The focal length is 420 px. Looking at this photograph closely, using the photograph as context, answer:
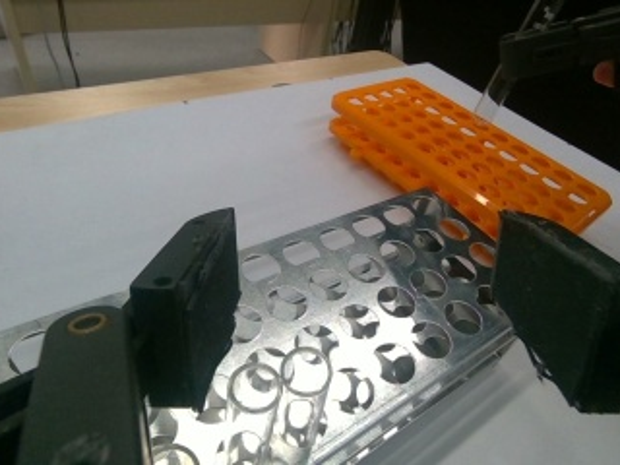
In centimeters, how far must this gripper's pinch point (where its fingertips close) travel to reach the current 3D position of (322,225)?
12.0

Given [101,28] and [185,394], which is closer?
[185,394]

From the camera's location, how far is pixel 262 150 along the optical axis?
406 mm

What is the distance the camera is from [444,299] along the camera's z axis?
8.01 inches

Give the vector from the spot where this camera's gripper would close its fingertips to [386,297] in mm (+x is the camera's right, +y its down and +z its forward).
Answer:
(23, 29, 88)

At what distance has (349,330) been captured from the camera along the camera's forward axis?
0.600ft

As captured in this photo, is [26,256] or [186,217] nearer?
[26,256]

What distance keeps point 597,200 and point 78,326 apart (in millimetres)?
390

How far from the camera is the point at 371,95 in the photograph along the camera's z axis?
0.427m

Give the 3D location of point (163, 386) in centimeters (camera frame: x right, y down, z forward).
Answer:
(-2.6, 2.7, 7.6)

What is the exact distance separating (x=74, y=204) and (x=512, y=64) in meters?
0.319

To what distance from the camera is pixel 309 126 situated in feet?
1.485

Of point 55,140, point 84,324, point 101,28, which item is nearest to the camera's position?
point 84,324

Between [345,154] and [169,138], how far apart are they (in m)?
0.170

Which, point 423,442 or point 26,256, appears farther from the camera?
point 26,256

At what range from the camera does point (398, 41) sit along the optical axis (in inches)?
60.12

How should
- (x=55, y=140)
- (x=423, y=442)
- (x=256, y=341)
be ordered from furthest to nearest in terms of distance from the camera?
(x=55, y=140)
(x=423, y=442)
(x=256, y=341)

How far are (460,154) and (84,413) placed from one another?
36.5 centimetres

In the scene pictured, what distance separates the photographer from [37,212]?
1.006 feet

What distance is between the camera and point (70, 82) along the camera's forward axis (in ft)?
4.835

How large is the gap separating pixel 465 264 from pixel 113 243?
0.762 ft

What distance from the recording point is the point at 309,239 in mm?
221

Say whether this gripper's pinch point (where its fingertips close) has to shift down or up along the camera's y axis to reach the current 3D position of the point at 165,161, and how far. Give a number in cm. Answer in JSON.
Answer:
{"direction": "up", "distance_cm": 6.4}

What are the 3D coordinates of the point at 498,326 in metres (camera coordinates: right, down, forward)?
(0.091, 0.045, 0.198)

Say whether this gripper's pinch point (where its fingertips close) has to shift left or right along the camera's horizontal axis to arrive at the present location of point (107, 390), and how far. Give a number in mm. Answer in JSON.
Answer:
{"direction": "left", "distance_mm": 40}

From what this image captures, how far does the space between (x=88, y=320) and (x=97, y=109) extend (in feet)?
1.457

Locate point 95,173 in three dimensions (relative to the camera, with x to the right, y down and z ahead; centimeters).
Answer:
(-17.4, -4.8, 34.7)
